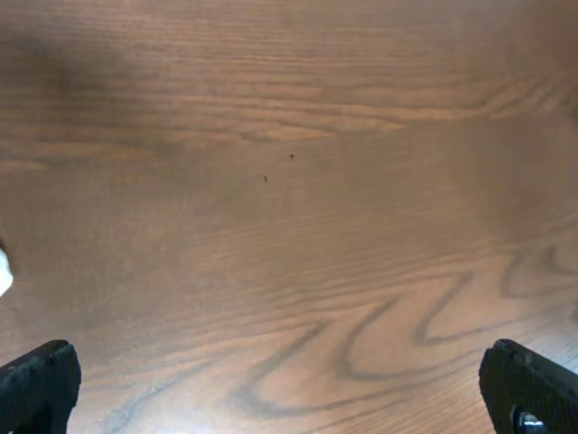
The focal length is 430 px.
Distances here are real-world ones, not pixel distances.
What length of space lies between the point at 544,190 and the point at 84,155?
566 millimetres

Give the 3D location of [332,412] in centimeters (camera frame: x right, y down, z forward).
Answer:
(3.9, 17.6, 39.1)

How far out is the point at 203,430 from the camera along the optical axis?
343 mm

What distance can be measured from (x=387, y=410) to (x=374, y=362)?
46 mm

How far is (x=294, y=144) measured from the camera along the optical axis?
1.428 ft

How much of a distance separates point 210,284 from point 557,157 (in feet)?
1.744

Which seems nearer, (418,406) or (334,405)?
(334,405)

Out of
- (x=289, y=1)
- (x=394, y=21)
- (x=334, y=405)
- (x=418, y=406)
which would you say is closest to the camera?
(x=334, y=405)

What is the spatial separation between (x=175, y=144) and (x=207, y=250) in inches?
3.91

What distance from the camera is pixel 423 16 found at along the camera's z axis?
559 millimetres

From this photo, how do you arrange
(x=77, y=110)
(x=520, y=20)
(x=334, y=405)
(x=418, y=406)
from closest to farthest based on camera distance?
(x=77, y=110)
(x=334, y=405)
(x=418, y=406)
(x=520, y=20)

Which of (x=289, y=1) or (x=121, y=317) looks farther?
(x=289, y=1)

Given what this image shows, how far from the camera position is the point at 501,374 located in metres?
0.091

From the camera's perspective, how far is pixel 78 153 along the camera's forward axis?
1.141 feet

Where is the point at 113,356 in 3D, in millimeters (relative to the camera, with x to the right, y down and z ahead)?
(-135, 107, 328)

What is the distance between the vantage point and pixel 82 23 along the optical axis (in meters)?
0.371

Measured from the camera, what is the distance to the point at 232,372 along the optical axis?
1.189ft

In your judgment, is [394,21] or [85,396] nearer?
[85,396]

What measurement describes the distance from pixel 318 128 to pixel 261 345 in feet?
0.739

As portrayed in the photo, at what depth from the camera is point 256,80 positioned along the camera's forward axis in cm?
43.3

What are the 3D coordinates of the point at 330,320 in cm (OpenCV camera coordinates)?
(3.9, 9.8, 41.0)

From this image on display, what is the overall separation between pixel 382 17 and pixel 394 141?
0.163 meters

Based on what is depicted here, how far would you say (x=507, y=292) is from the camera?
51.4cm
